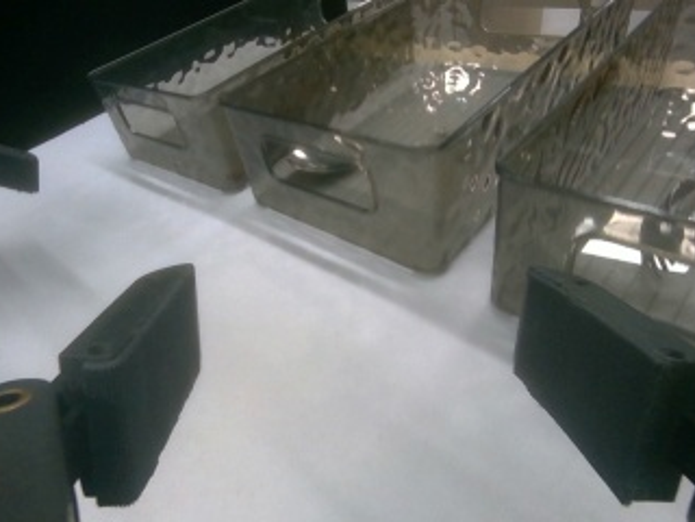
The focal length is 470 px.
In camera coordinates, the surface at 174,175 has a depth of 0.382 metres.
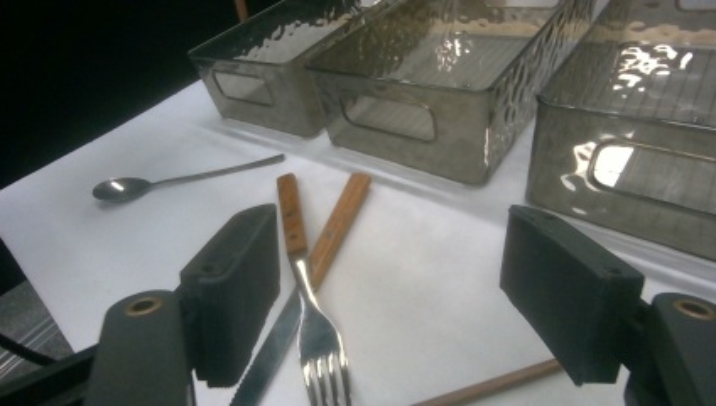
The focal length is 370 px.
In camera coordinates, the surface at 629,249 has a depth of 0.206 metres.
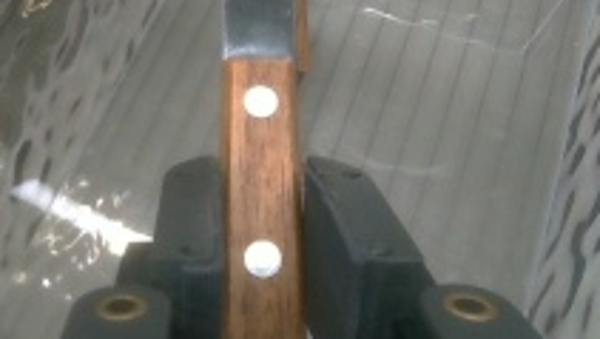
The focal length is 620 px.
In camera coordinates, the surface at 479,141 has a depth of 0.220 metres.
